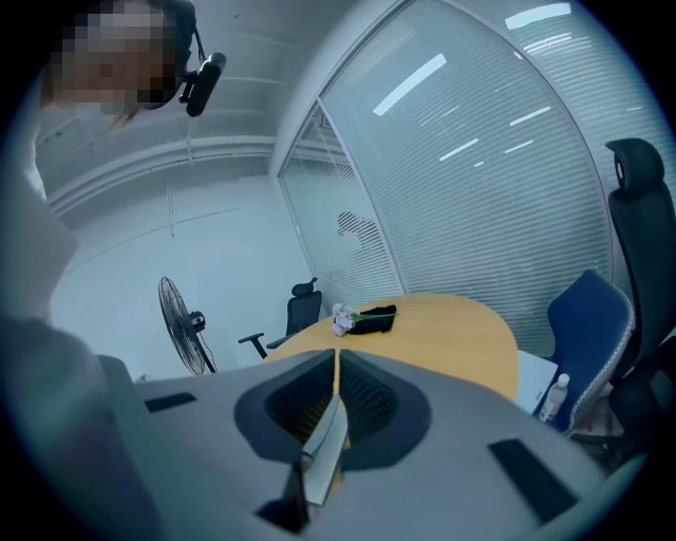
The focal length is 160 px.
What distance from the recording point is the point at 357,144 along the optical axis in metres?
0.86

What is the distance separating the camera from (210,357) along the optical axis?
124.6 cm

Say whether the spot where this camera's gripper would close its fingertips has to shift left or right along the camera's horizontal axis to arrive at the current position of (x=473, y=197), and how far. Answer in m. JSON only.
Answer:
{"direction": "right", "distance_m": 0.589}

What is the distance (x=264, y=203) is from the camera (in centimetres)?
186.0

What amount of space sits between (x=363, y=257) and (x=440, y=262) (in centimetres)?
53.7

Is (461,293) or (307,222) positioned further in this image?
(307,222)

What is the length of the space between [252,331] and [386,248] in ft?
5.22

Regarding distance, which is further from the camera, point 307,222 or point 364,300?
point 307,222

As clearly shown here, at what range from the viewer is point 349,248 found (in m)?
1.25

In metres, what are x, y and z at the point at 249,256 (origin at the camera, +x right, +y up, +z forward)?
(-1.029, 0.162, 1.666)

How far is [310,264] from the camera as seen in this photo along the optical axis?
1848 mm

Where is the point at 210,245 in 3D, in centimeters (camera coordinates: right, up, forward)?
(-143.6, 27.5, 146.6)

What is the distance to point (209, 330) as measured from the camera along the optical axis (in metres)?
1.33

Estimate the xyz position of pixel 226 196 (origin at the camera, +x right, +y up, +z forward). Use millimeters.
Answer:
(-1420, 934, 1630)

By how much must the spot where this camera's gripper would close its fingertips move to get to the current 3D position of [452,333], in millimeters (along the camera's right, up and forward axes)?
(364, -146, 313)

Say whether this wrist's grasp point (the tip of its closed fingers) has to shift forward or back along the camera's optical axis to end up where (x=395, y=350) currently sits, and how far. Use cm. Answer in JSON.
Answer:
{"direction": "forward", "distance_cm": 35.9}

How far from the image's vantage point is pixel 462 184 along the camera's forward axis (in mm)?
548

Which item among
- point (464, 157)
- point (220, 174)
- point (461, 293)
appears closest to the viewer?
point (464, 157)

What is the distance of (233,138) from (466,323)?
2429mm

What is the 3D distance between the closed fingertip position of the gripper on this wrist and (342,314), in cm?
60.6

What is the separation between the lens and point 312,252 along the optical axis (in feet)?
5.65

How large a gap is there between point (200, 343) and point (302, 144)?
1.98 metres

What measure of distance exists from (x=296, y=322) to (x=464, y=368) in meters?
1.44

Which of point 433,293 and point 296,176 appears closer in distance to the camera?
point 433,293

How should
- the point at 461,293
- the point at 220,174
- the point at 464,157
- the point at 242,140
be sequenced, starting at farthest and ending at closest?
the point at 220,174
the point at 242,140
the point at 461,293
the point at 464,157

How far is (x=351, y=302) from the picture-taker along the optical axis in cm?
143.8

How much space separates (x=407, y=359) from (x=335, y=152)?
4.316 ft
